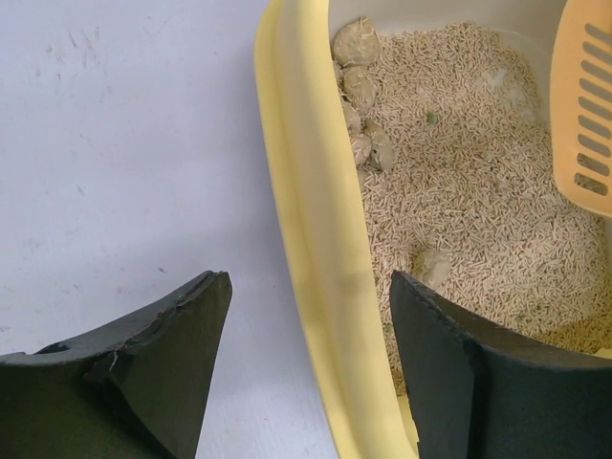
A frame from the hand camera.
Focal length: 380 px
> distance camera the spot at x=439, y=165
approximately 30.6 cm
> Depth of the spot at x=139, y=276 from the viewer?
approximately 29.1 cm
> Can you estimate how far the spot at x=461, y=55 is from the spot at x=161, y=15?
approximately 26.1 cm
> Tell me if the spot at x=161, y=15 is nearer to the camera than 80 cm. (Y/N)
Y
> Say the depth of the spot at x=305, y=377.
approximately 29.3 cm
